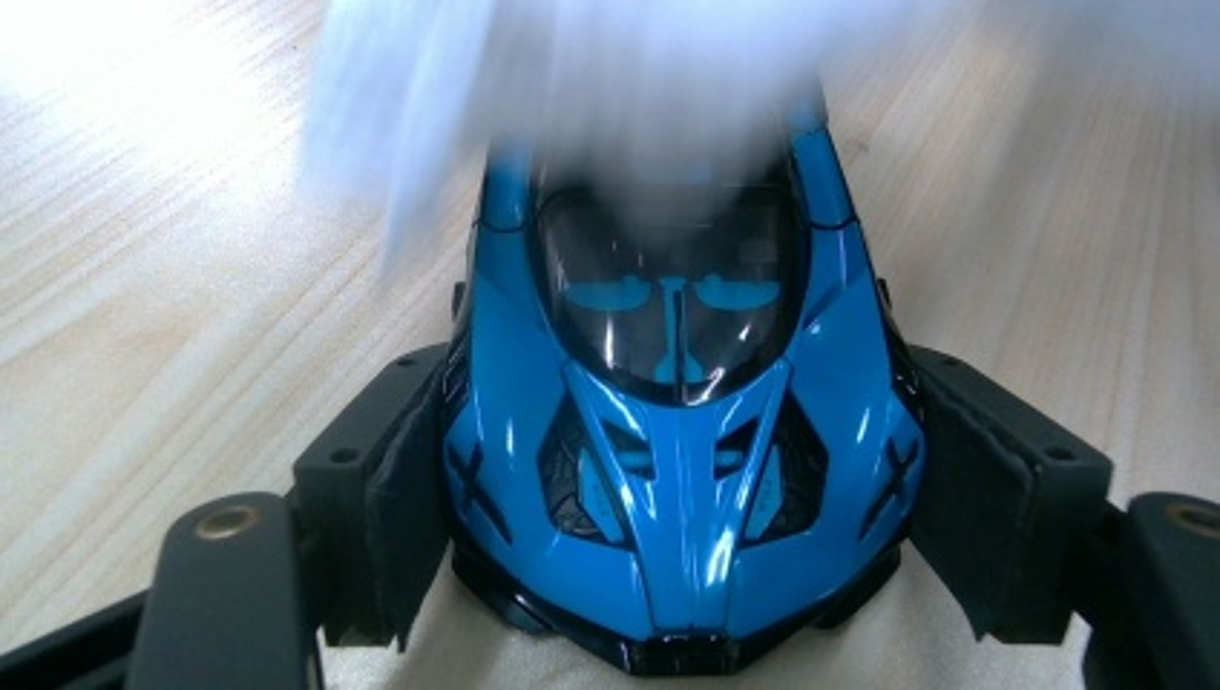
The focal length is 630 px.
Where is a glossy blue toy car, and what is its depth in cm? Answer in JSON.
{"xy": [683, 449], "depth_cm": 8.4}
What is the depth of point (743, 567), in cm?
8.0
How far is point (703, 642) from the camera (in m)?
0.078
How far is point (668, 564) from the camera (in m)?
0.079
